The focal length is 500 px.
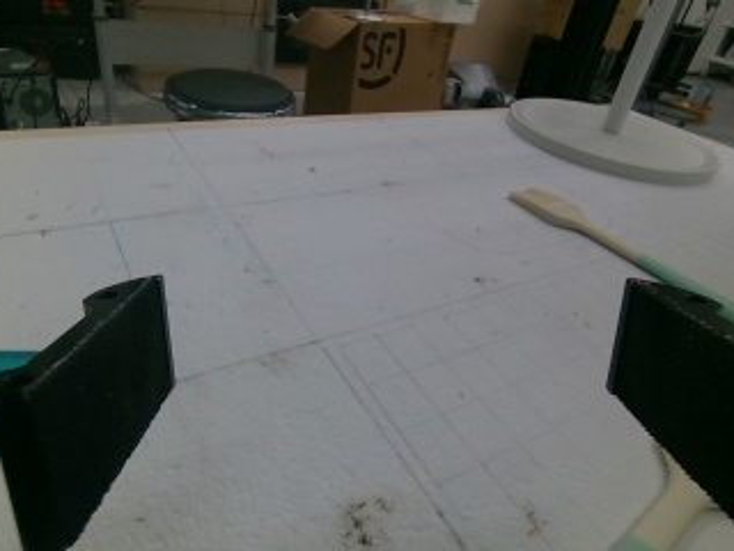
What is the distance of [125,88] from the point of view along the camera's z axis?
2240 mm

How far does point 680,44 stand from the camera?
328.2 centimetres

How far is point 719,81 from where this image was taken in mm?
4007

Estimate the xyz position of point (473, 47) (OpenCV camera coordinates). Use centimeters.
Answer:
(55.6, -119.9, 263.5)

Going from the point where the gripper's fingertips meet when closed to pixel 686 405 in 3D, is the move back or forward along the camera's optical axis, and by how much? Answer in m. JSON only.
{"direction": "back", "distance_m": 0.037}

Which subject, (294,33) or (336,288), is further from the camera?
(294,33)

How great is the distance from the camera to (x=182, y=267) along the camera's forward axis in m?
0.245

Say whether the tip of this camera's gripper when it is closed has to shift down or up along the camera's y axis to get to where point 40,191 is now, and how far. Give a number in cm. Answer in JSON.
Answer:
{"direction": "up", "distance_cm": 5.7}

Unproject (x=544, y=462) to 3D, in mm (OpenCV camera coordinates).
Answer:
(65, 69, 186)

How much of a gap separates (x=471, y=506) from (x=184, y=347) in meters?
0.124

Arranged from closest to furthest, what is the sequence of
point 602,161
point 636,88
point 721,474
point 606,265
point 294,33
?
point 721,474, point 606,265, point 602,161, point 636,88, point 294,33

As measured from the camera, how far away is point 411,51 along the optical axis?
183.3 cm

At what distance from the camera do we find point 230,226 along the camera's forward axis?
0.932 feet

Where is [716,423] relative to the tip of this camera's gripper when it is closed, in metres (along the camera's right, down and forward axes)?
(0.045, 0.013, -0.042)

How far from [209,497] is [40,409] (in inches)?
4.29

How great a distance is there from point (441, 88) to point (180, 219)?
194.1cm

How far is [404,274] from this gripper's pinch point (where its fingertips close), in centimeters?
15.8

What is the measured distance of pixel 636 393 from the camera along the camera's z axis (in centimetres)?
9.0

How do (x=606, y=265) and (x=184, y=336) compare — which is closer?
(x=184, y=336)

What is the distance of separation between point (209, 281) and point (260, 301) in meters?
0.029

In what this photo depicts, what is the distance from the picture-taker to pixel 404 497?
0.540 feet

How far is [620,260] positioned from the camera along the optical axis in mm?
323

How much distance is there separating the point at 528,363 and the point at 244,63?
1.933 metres

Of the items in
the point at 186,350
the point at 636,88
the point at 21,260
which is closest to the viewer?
the point at 186,350

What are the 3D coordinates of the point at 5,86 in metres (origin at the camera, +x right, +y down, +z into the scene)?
(-0.994, -0.521, 1.308)

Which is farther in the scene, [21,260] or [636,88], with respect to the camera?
[636,88]

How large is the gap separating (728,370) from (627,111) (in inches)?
20.53
